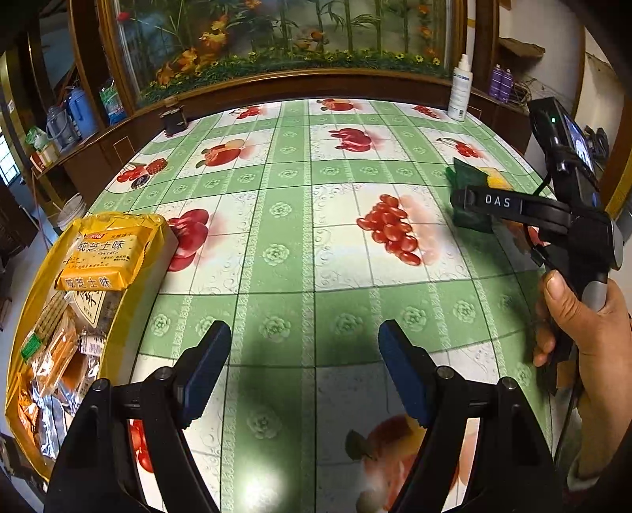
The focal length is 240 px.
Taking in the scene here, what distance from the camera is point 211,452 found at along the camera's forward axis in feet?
0.370

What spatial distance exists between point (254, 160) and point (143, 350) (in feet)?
0.889

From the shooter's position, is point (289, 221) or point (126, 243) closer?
point (126, 243)

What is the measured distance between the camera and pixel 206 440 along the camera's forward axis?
0.386 feet

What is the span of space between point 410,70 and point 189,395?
1.424 metres

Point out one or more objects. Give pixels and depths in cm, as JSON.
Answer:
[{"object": "orange cracker pack", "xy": [103, 257], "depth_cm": 15.2}, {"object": "yellow box", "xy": [130, 316], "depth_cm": 15.0}]

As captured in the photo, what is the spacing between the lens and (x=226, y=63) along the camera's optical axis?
868 mm

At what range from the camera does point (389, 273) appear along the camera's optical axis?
0.616ft

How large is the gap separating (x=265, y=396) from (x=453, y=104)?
0.634 meters

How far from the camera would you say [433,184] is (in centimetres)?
26.1

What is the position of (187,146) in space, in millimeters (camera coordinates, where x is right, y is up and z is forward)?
(-218, 213, 387)

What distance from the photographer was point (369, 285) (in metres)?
0.183

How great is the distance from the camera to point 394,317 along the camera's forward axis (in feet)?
0.542

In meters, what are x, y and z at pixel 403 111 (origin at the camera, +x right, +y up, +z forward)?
(0.217, 0.323, 0.427)

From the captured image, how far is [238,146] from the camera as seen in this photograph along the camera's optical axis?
1.149ft

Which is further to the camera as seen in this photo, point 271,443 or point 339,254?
point 339,254

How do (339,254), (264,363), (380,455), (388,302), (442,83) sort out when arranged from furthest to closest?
(442,83) > (339,254) > (388,302) > (264,363) > (380,455)
